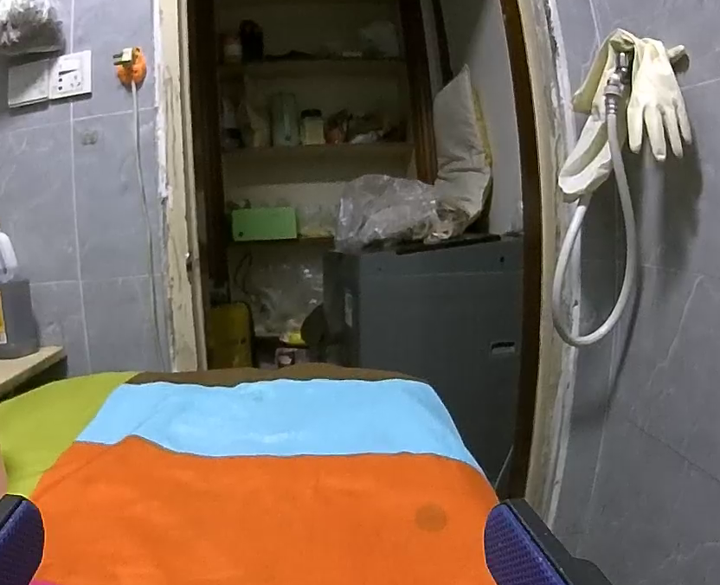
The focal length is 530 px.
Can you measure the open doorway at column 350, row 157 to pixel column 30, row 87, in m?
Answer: 1.531 m
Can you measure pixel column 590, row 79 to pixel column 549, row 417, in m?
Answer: 0.657 m
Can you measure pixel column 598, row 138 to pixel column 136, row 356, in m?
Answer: 0.906 m
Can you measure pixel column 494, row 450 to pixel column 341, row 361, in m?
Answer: 0.514 m
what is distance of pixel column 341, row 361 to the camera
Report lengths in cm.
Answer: 154.2 cm
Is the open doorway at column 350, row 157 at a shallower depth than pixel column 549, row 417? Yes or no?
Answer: No
